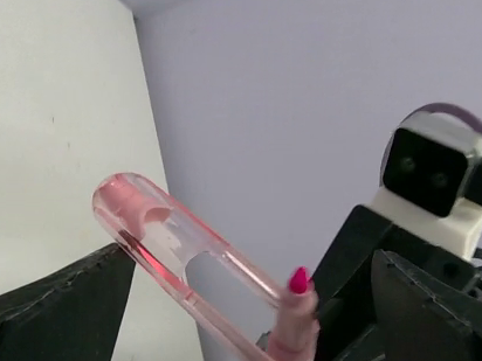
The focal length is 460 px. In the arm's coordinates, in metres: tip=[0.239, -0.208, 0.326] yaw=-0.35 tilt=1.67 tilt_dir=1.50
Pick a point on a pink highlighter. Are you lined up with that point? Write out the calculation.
Pink highlighter: at (152, 226)
Going straight down, the gripper lands: left of the image
Gap right in the image ≈ -0.026 m, ignoring height (the point only appears right of the landing spot because of the viewpoint)
Gap up in the image ≈ -0.007 m
Image right, in the arm's axes = (cos(yaw), sin(yaw)) = (cos(-0.35), sin(-0.35)) = (0.939, -0.343)
Image up, in the arm's axes = (-sin(yaw), cos(yaw)) = (0.343, 0.939)
Move = gap right · image right + gap up · image up = -0.026 · (0.939, -0.343) + (-0.007) · (0.343, 0.939) = (-0.027, 0.002) m
Target = tip + move = (0.239, -0.208) + (-0.027, 0.002) = (0.212, -0.206) m
Length of the move = √((-0.027)² + 0.002²) = 0.027 m
Lined up (within 0.02 m)? 0.027 ≥ 0.02, so no
